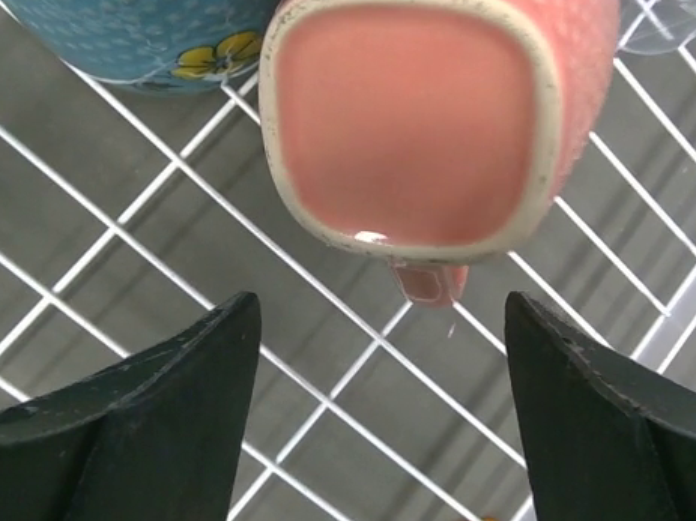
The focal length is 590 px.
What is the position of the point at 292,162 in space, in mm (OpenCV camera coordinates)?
(-9, -17, 101)

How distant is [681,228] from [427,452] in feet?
0.508

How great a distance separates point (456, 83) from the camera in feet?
0.279

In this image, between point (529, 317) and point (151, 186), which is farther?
point (151, 186)

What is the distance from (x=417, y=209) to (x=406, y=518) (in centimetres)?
17.7

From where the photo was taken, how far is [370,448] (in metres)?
0.231

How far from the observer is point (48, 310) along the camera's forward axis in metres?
0.200

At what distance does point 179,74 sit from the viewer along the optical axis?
0.461 feet

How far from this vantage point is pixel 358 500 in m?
0.231

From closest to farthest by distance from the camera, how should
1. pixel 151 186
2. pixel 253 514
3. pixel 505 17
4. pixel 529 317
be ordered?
pixel 505 17 → pixel 529 317 → pixel 151 186 → pixel 253 514

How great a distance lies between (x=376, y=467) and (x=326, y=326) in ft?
0.195

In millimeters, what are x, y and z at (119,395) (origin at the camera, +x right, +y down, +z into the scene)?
(-32, 19, 87)

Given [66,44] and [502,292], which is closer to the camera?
[66,44]

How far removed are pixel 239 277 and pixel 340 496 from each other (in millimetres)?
92

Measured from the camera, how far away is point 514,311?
13.9cm

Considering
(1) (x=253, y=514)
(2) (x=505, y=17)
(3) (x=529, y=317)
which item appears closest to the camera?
(2) (x=505, y=17)

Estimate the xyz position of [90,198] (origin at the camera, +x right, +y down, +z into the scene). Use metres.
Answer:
(-0.085, -0.021, 0.201)

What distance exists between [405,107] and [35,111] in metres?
0.154

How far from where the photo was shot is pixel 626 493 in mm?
73

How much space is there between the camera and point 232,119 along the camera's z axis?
0.688 feet

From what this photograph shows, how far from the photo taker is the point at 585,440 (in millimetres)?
88

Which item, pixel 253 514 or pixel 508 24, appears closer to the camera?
pixel 508 24

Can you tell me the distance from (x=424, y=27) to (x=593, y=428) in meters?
0.063
